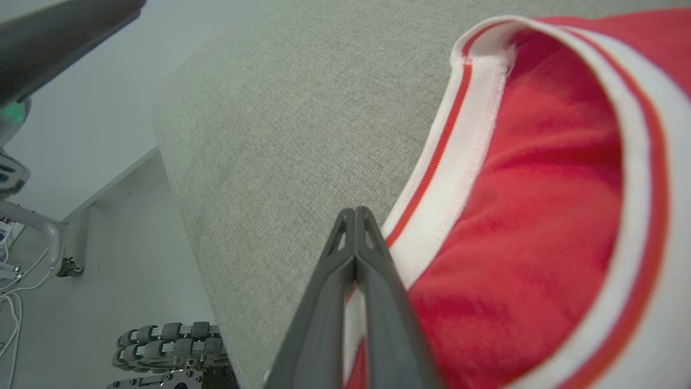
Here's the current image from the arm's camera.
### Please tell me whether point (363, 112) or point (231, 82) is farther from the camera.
point (231, 82)

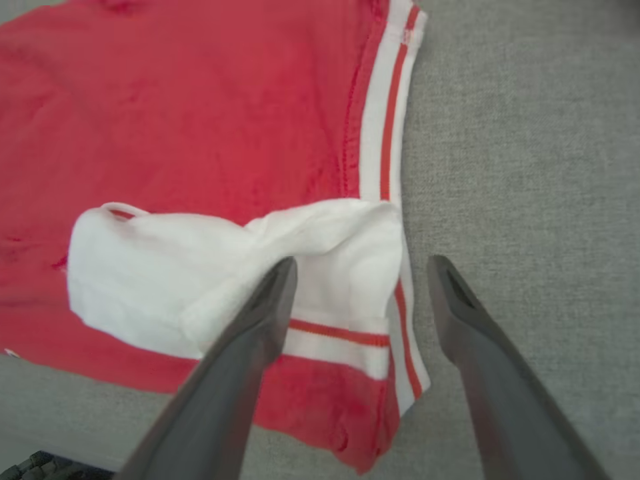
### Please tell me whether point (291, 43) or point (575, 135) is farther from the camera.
point (291, 43)

